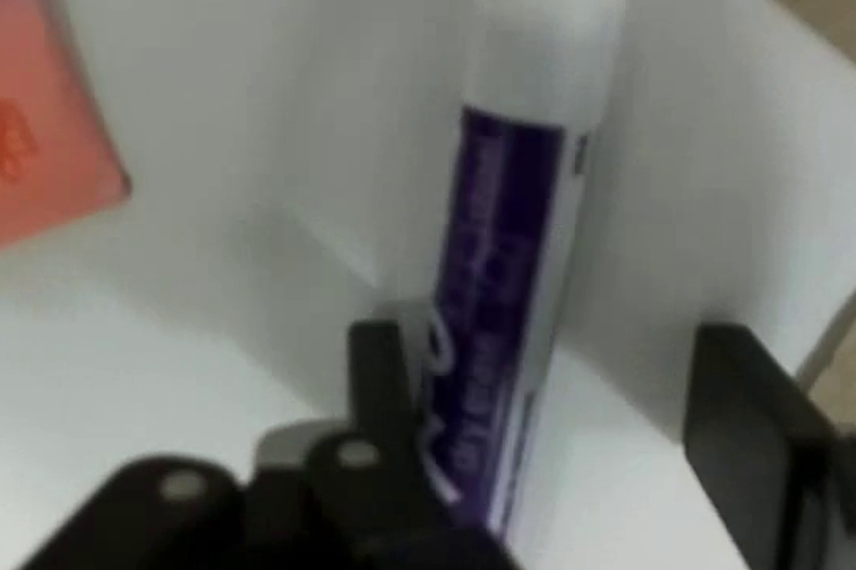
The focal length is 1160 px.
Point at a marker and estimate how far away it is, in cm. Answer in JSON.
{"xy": [503, 259], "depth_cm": 15.7}
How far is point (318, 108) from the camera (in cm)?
16.1
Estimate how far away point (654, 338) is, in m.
0.172
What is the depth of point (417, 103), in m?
0.161
